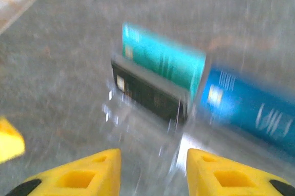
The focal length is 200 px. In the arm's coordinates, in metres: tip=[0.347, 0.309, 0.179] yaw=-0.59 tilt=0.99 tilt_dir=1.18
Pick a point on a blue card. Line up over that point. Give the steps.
Blue card: at (259, 108)
Spot straight below the gripper: (194, 178)
Offset right in the picture ≈ 0.061 m
Offset up in the picture ≈ 0.037 m
Picture right, in the arm's axes = (cos(yaw), sin(yaw)) = (cos(-0.59), sin(-0.59)) = (0.831, -0.556)
Picture up, in the arm's axes = (-sin(yaw), cos(yaw)) = (0.556, 0.831)
Move = offset right · picture right + offset up · picture up = 0.061 · (0.831, -0.556) + 0.037 · (0.556, 0.831) = (0.071, -0.003) m
New position = tip + move = (0.347, 0.309) + (0.071, -0.003) = (0.418, 0.306) m
Distance to move = √(0.071² + (-0.003)²) = 0.071 m
Lined up to begin with (within 0.02 m)? 0.071 ≥ 0.02, so no
